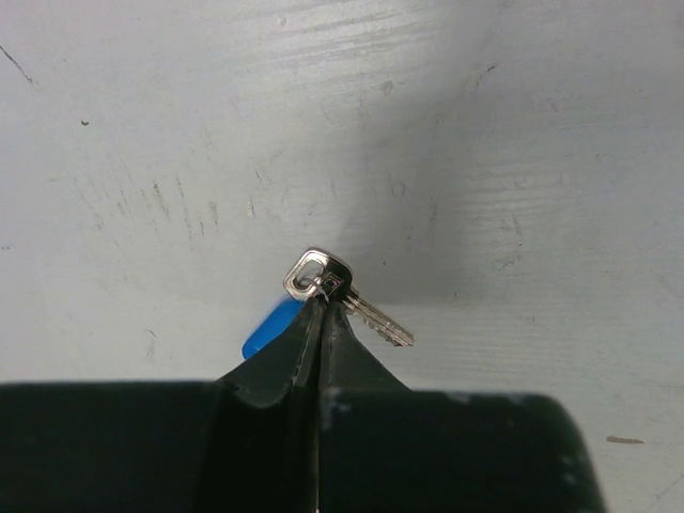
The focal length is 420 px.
Looking down the gripper's axis, how far ahead of the tips is the key at column 319, row 273? Measure in mm. -> About 12 mm.
how far left or right do the fingers have to go to be in line with the key at column 319, row 273
Measure in mm. -> 3 mm to the left.
